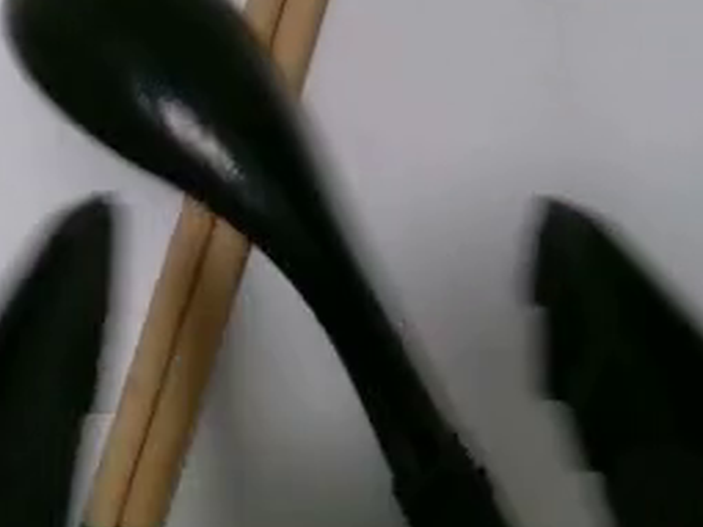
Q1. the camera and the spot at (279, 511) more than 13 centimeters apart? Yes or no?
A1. Yes

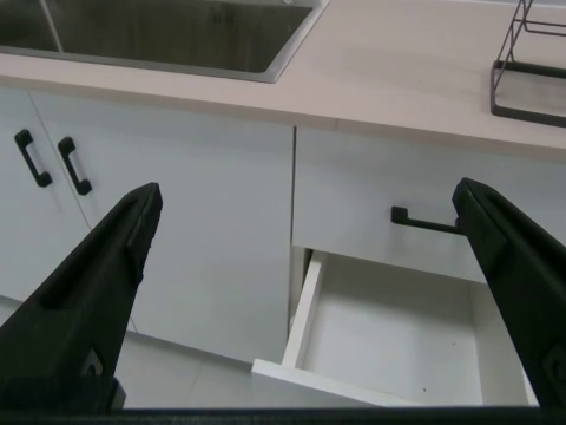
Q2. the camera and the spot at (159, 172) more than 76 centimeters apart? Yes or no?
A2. No

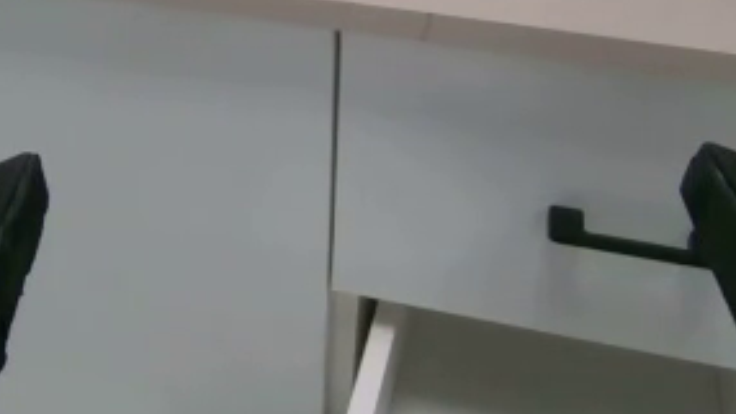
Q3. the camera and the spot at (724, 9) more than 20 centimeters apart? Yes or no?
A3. Yes

